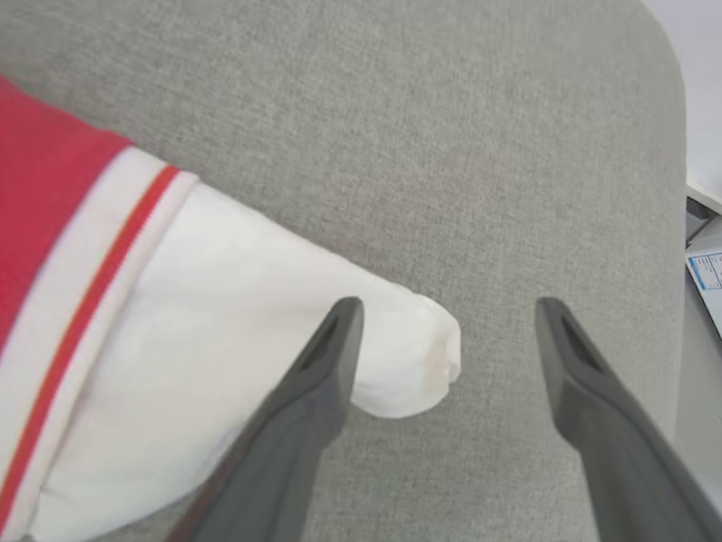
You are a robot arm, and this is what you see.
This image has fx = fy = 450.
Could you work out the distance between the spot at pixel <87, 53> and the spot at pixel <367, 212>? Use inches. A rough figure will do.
4
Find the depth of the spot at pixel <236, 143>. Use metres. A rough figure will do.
0.16
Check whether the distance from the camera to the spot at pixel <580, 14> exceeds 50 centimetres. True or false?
False.
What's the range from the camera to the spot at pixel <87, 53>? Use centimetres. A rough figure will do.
15
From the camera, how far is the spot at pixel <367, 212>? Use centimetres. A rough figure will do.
17
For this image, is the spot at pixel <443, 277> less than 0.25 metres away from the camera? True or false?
True.
